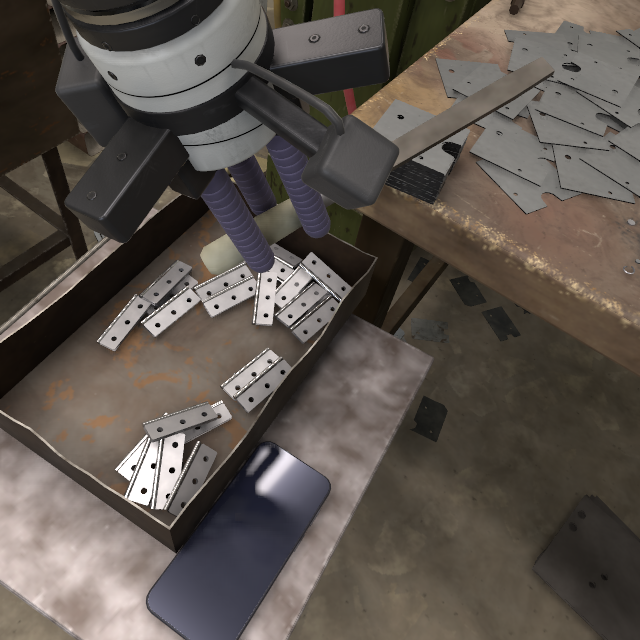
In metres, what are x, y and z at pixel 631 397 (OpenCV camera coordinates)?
(0.718, 0.179, 1.306)

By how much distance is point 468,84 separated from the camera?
0.559 m

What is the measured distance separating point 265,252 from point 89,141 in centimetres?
143.0

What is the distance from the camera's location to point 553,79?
1.917 feet

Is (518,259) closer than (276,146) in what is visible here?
No

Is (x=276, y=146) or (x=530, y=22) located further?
(x=530, y=22)

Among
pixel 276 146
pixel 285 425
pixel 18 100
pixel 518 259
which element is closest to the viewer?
pixel 276 146

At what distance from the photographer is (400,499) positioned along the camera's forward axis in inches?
43.18

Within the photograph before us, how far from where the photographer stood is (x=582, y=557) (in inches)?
42.09

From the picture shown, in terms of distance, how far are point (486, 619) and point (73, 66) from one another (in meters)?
1.065

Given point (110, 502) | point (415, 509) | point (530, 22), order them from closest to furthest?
point (110, 502) → point (530, 22) → point (415, 509)

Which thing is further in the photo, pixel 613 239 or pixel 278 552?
pixel 613 239

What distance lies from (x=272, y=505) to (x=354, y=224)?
0.907m

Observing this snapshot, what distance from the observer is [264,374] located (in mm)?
487

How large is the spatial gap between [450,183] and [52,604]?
43.0 centimetres

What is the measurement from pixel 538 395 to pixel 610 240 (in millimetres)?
883

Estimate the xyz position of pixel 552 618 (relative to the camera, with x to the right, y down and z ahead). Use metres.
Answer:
(0.415, 0.532, 1.011)

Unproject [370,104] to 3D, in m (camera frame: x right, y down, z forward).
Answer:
(0.047, -0.200, 0.525)

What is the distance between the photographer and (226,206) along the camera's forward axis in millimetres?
281

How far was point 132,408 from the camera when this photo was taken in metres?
0.461

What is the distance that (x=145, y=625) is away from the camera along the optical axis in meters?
0.378

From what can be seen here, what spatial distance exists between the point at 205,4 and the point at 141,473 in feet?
1.103

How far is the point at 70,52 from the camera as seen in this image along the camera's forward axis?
9.30 inches
